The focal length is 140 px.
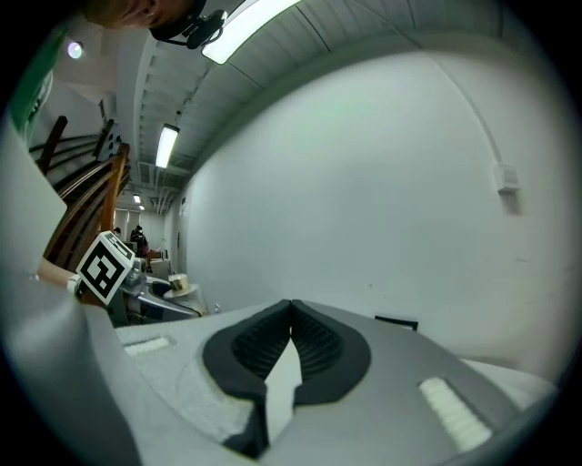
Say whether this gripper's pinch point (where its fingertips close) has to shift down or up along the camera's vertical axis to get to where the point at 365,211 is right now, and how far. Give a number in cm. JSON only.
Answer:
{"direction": "up", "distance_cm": 12.9}

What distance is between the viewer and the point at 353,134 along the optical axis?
505mm

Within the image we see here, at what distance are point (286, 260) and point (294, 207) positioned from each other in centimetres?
26.4

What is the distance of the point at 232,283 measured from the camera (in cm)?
97.5

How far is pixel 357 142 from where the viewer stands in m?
0.494

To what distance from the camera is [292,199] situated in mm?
684

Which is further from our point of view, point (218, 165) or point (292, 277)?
point (218, 165)

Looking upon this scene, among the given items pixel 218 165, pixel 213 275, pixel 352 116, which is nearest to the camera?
pixel 352 116

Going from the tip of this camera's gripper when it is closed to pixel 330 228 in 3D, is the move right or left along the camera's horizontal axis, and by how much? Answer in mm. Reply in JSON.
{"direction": "right", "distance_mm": 164}

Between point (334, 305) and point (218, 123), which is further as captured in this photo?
point (218, 123)

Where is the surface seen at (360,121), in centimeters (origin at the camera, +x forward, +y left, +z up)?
(48.2, -30.8, 49.8)

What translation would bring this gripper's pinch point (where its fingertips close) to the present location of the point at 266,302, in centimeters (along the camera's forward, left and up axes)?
(62.2, 13.7, -35.1)

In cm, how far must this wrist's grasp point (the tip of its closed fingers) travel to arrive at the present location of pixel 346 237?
45.7

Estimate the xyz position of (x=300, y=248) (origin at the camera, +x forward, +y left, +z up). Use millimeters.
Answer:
(631, -39, -78)

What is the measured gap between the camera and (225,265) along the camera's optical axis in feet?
3.484

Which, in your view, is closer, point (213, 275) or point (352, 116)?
point (352, 116)

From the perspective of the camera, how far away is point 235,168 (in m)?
1.099

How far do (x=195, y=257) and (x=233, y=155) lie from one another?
1394 millimetres

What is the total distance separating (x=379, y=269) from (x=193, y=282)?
2.207 meters

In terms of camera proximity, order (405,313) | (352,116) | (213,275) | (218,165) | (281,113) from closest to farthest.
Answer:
(405,313)
(352,116)
(281,113)
(213,275)
(218,165)

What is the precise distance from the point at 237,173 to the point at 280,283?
36.56 inches

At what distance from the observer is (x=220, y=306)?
1.099 metres

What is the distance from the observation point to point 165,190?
2.922 metres

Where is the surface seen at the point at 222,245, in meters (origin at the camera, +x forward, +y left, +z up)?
(1.111, 0.602, -0.115)

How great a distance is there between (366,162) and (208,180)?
173.1 centimetres

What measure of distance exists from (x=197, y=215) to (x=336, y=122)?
188.0 centimetres

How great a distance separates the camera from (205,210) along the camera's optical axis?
1.463m
